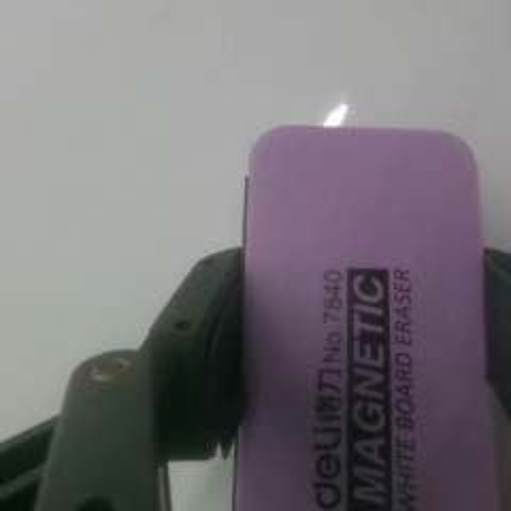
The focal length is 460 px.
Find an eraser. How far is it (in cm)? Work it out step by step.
Position in the image: (367, 431)
Edge pixels: (245, 319), (482, 319)
Apparent size = 482 − 245 = 237 px
Physical size ≈ 4.5 cm
Distance from the camera = focal length × physical size / apparent size = 460 × 4.5 / 237 = 8.7 cm
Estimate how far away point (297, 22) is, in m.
0.138
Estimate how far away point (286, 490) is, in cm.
8.2
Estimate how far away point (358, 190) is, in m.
0.091
